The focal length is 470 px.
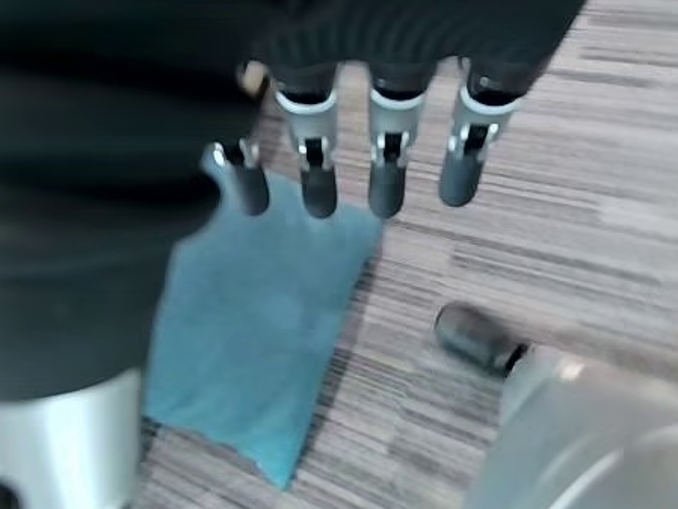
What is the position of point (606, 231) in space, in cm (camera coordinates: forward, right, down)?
(55.1, 31.4, -2.6)

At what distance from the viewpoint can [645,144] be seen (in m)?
0.57

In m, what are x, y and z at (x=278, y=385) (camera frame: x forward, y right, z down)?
(0.513, -0.065, 0.143)

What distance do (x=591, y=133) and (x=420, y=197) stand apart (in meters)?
0.22

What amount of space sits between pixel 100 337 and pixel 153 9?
1.90 inches

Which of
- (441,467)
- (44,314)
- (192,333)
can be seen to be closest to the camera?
(44,314)

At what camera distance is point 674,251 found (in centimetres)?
52.2

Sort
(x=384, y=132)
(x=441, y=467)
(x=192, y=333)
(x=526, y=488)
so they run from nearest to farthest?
(x=384, y=132) < (x=526, y=488) < (x=192, y=333) < (x=441, y=467)

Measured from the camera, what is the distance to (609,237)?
547 mm

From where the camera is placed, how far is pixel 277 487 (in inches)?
22.15

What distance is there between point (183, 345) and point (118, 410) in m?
0.38

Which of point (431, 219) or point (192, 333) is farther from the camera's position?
point (431, 219)

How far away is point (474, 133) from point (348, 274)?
0.44 metres

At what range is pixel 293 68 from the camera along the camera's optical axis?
86mm

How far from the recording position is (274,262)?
0.49m

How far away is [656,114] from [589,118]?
2.91 inches

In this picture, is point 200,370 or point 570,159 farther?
point 570,159

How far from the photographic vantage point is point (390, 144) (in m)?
0.16

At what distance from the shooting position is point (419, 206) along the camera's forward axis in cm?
63.3

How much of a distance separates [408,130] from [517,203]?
0.48 m

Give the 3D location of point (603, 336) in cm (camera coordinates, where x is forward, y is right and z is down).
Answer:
(51.6, 29.4, 9.1)

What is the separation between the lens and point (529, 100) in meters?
0.63

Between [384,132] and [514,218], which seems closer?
[384,132]
